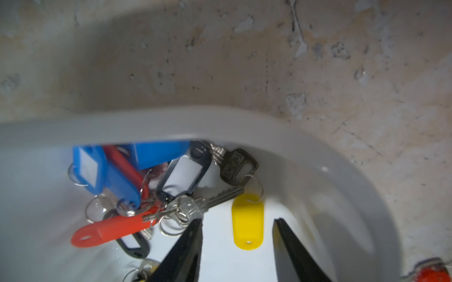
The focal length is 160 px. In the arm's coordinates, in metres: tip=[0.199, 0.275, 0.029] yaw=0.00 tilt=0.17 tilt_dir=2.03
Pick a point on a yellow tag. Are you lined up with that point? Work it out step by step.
Yellow tag: at (248, 229)
Where the gripper would land: (233, 211)
Gap right in the image ≈ 0.011 m
Gap up in the image ≈ -0.013 m
Image right, in the arm's axes = (cos(yaw), sin(yaw)) = (cos(0.00), sin(0.00)) = (1.000, 0.000)
Image up, in the arm's axes = (-sin(yaw), cos(yaw)) = (0.000, 1.000)
Move = gap right × image right + gap up × image up = 0.011 × (1.000, 0.000) + (-0.013) × (0.000, 1.000) = (0.011, -0.013) m
Target = tip + move = (0.199, 0.275) + (0.011, -0.013) = (0.210, 0.262) m
Length of the move = √(0.011² + (-0.013)²) = 0.017 m
Lined up (within 0.02 m)? 0.017 < 0.02, so yes
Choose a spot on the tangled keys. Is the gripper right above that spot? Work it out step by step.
Tangled keys: at (185, 207)
Where the gripper would land: (233, 211)
Gap right in the image ≈ -0.033 m
Gap up in the image ≈ 0.000 m
Image right, in the arm's axes = (cos(yaw), sin(yaw)) = (cos(0.00), sin(0.00)) = (1.000, 0.000)
Image up, in the arm's axes = (-sin(yaw), cos(yaw)) = (0.000, 1.000)
Move = gap right × image right + gap up × image up = -0.033 × (1.000, 0.000) + 0.000 × (0.000, 1.000) = (-0.033, 0.000) m
Target = tip + move = (0.199, 0.275) + (-0.033, 0.000) = (0.166, 0.275) m
Length of the move = √((-0.033)² + 0.000²) = 0.033 m
Lined up (within 0.02 m)? 0.033 ≥ 0.02, so no
